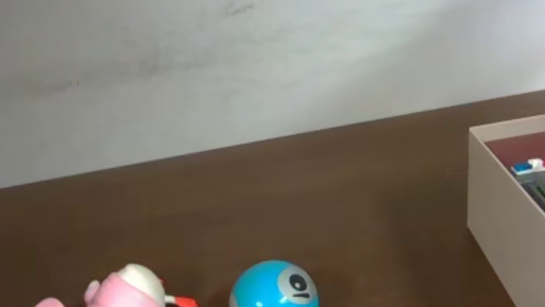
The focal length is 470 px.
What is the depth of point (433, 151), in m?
0.526
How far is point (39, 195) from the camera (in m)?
0.606
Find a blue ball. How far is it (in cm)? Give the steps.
Pixel: (273, 297)
Edges: (230, 306), (317, 306)
Size in the image = 317 - 230 = 87 px
True size ~ 5.6 cm
Depth = focal length * true size / size in the image = 470 * 5.6 / 87 = 30.3 cm
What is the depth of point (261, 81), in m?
0.596
